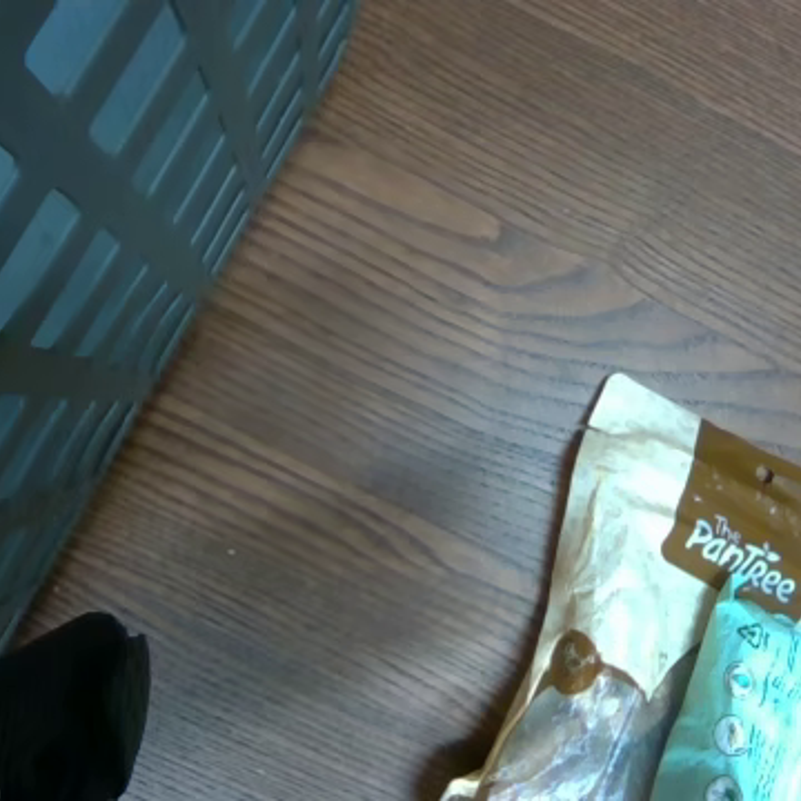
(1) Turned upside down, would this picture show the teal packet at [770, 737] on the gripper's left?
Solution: Yes.
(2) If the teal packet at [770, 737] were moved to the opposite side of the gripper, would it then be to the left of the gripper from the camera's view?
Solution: Yes.
